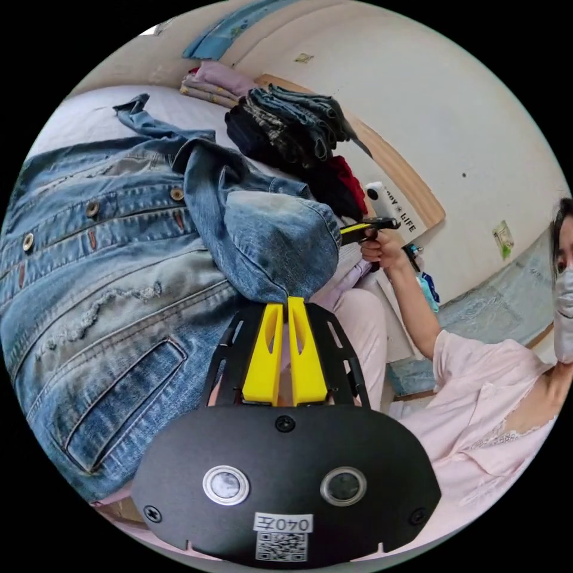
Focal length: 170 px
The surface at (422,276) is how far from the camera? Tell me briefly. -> Maybe 91.5 cm.
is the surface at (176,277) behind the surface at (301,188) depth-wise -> no
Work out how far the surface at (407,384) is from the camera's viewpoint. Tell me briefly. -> Roughly 158.5 cm from the viewpoint.
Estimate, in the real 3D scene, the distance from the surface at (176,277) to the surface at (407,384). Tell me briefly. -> ~242.6 cm
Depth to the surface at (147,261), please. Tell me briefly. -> Looks like 14.9 cm.
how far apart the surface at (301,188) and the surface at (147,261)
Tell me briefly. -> Roughly 46.3 cm.
